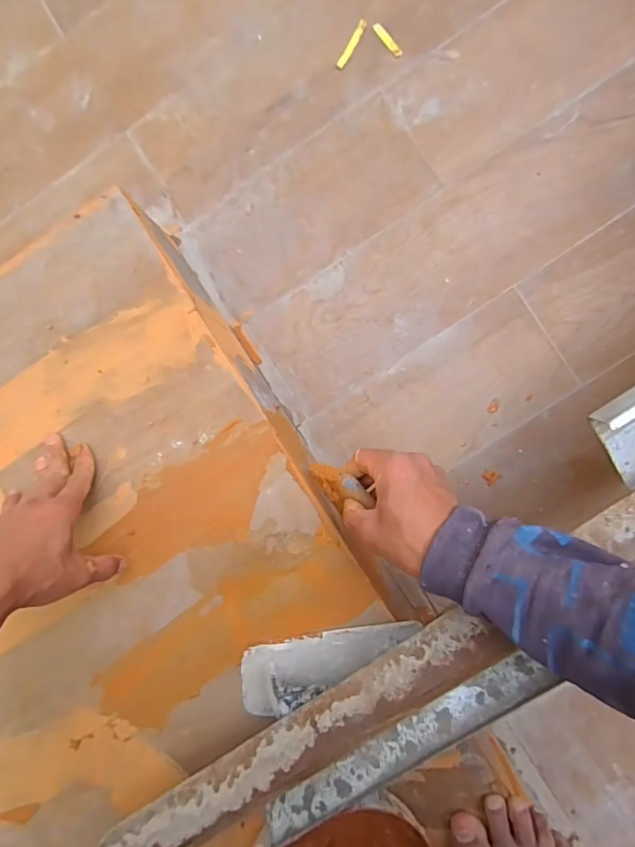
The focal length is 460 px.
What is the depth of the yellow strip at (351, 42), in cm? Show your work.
Edge pixels: (365, 20), (338, 69)
Actual size ≈ 7.0 cm
Size in the image = √((365 - 338)² + (69 - 20)²) = 56 px
Depth = focal length · actual size / size in the image = 460 · 7.0 / 56 = 57.5 cm
